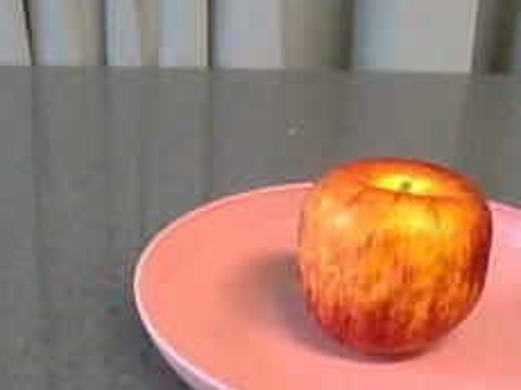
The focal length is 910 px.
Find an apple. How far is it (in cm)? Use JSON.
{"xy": [397, 232], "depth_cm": 30.0}
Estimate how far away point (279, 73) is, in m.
0.708
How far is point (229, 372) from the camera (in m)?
0.324
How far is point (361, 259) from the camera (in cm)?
30.4
